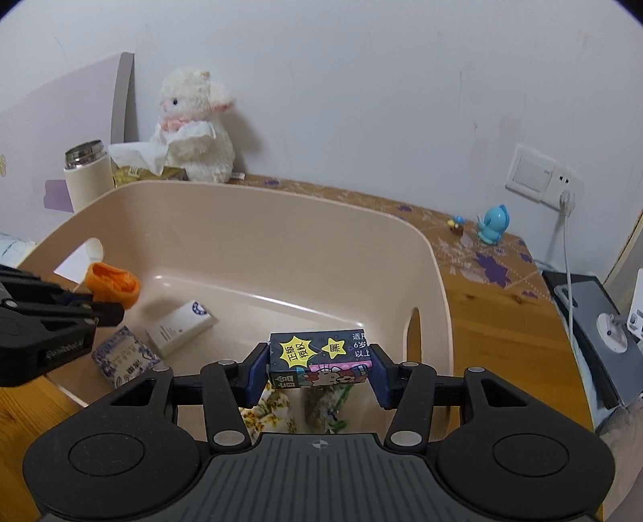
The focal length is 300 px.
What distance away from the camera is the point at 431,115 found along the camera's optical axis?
429 millimetres

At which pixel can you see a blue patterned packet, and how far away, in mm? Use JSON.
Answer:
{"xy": [124, 355], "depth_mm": 209}

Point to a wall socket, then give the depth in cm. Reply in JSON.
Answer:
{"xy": [562, 184], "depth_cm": 42.1}

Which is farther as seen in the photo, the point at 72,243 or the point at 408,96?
the point at 408,96

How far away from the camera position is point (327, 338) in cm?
13.7

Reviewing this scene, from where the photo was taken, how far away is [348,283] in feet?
0.914

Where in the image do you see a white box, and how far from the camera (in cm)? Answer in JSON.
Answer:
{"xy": [181, 327], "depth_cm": 25.2}

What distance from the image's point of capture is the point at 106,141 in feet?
1.548

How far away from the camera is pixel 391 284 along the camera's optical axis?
0.827 feet

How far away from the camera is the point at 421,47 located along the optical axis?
14.00 inches

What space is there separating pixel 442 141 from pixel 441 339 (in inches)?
17.20

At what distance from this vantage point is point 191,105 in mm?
396

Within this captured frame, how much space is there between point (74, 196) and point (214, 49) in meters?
0.374

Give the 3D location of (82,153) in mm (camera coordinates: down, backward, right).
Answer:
(-153, -250, -287)

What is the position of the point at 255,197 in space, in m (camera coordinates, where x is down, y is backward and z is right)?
(-0.072, -0.248, -0.057)

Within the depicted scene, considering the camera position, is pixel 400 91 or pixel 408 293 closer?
pixel 408 293

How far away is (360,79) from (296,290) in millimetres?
378

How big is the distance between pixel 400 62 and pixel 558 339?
48.3cm

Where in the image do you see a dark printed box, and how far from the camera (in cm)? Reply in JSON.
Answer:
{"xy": [319, 357], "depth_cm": 12.9}

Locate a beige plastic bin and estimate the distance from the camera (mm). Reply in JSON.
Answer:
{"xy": [249, 225], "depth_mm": 264}

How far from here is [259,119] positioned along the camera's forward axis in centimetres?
49.6

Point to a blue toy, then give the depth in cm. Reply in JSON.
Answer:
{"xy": [494, 225], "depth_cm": 44.3}

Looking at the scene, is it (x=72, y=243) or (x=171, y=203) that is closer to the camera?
(x=72, y=243)
